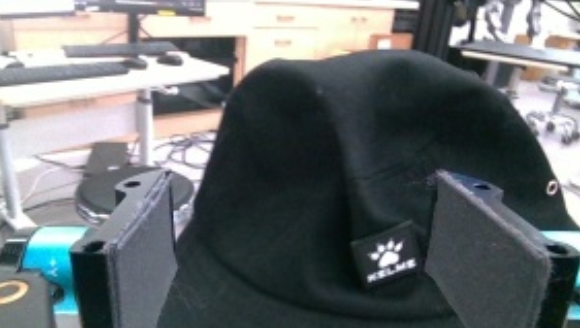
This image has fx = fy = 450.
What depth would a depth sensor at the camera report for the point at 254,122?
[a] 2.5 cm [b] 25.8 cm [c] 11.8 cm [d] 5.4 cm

[b] 25.8 cm

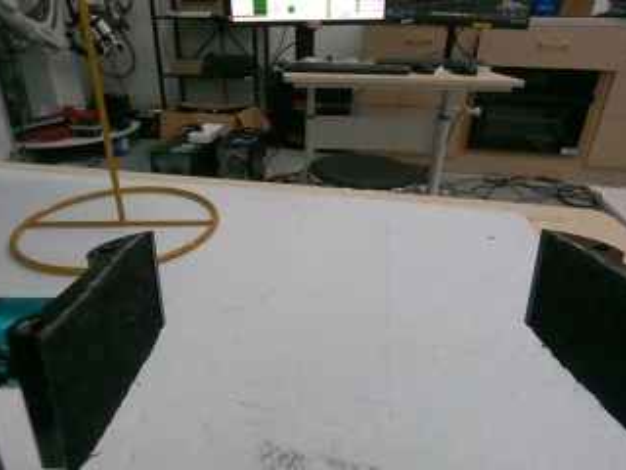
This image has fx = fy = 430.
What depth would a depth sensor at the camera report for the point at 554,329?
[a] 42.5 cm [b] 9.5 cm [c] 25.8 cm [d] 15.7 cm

[b] 9.5 cm

